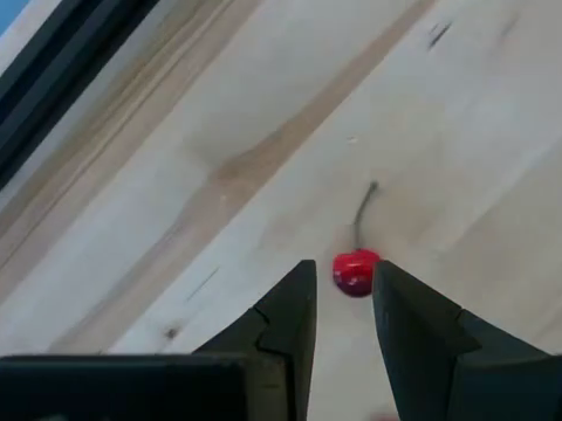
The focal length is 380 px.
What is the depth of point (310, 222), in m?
0.206
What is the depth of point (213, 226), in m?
0.209
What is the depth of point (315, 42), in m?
0.192
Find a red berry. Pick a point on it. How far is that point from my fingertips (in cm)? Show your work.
Where the fingertips would meet: pixel (351, 279), depth ≈ 11.0 cm
Red berry: pixel (354, 263), depth ≈ 18.2 cm
Ahead = object depth - fingertip depth = 18.2 - 11.0 = 7.2 cm
Right of the fingertips ≈ 0.8 cm
Down from the fingertips ≈ 0.5 cm
Distance = √(ahead² + right² + down²) = √(7.2² + 0.8² + 0.5²) = 7.3 cm
